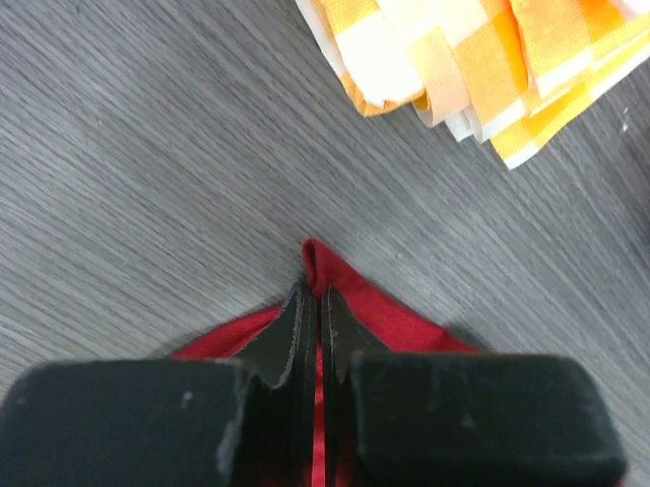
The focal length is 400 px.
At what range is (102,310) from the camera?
14.2cm

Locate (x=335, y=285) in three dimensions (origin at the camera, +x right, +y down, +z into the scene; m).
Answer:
(0.004, 0.015, 0.151)

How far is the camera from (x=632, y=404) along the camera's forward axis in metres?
0.213

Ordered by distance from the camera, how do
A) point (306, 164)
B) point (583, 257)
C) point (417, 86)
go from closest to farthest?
point (417, 86) → point (306, 164) → point (583, 257)

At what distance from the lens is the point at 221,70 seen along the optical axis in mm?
120

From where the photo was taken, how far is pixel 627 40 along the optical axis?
11.8cm

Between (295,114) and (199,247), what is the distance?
5.6 cm

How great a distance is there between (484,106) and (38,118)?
0.439 feet

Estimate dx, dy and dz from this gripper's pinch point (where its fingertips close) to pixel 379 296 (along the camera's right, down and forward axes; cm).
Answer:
(2.4, 0.2, 0.8)

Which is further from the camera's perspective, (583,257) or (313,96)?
(583,257)

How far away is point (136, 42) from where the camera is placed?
0.372 feet

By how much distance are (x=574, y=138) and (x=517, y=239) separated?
4.3cm

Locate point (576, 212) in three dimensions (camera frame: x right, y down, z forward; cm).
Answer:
(10.2, -1.4, 16.1)

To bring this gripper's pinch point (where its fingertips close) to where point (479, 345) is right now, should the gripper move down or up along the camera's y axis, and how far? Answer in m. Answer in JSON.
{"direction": "down", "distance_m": 0.027}

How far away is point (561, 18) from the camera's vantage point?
11.3 cm

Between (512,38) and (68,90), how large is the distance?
5.15 inches

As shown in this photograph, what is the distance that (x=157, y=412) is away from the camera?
0.103ft

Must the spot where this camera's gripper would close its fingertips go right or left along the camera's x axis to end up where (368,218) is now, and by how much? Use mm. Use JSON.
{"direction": "right", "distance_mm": 19}

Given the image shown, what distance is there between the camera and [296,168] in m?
0.135

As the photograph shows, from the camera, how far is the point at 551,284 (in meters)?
0.173

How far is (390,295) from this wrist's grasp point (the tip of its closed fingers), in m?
0.031

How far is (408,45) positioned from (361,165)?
0.042 meters

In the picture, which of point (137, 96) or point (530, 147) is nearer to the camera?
point (137, 96)

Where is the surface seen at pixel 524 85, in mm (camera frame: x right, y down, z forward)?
(62, -50, 123)

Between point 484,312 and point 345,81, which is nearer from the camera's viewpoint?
point 345,81

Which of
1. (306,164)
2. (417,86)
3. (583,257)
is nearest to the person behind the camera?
(417,86)

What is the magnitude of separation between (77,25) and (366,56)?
81mm
